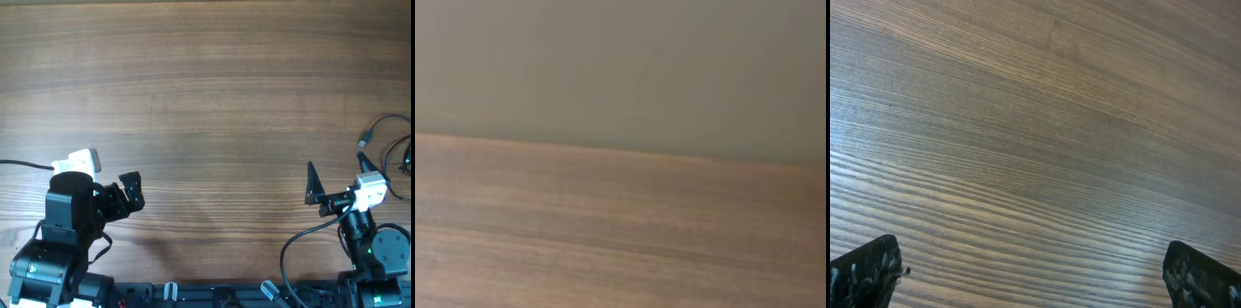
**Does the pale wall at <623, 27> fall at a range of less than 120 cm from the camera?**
Yep

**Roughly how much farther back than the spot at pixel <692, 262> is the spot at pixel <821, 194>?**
12.1 cm

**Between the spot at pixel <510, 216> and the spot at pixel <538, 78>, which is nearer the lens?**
The spot at pixel <510, 216>

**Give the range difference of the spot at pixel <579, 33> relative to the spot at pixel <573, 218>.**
12.6 cm

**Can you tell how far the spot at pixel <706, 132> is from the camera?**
63.4 cm

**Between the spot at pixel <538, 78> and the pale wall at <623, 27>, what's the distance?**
14.0 cm

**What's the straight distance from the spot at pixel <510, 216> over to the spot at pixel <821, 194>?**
35.8 cm

